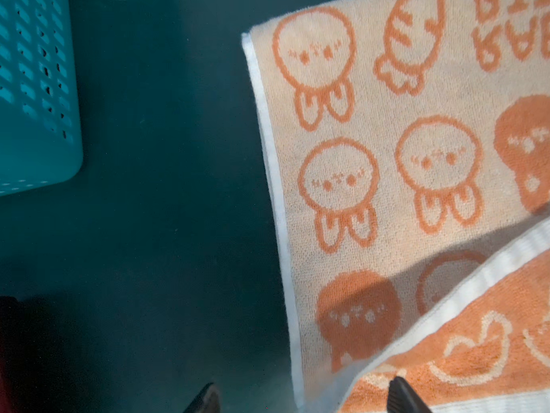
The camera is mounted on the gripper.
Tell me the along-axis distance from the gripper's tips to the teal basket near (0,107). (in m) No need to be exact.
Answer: 0.08
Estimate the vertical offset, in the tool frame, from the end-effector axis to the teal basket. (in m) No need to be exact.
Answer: 0.08 up
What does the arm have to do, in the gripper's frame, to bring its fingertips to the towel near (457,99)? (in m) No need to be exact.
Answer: 0.09 to the right; 0.08 up; 0.11 forward
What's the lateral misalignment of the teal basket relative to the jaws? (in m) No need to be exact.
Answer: 0.14 to the left
